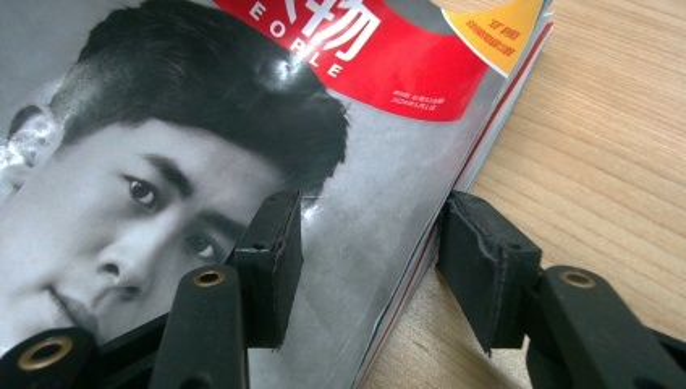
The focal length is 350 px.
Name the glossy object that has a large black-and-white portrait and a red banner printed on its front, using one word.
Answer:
Magazine
How far from point (393,276) is the cover seen at (243,162)? In centimeters, please.
Answer:
6.1 centimetres
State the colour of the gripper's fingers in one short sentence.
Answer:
The gripper's fingers are black.
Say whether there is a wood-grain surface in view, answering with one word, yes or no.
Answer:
Yes
Point (109,324) and point (201,253): distance? In centimeters, please.
Answer:
2.9 centimetres
